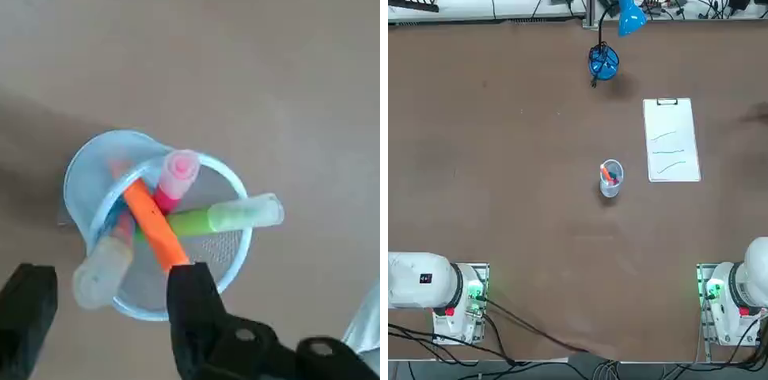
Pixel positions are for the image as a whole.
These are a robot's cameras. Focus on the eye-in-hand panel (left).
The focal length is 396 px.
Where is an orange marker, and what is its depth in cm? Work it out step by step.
Position in the image: (158, 228)
Opposite edges: (143, 232), (165, 220)
Apparent span = √((165 - 143)² + (232 - 220)²) = 25 px
Physical span ≈ 1.4 cm
Depth = focal length · physical span / apparent span = 396 · 1.4 / 25 = 22.2 cm
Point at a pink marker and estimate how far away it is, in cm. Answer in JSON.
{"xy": [178, 175], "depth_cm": 16.7}
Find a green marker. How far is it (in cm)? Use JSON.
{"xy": [223, 216], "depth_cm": 19.2}
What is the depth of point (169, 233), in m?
0.217
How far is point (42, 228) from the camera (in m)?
0.269
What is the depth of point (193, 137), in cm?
29.3
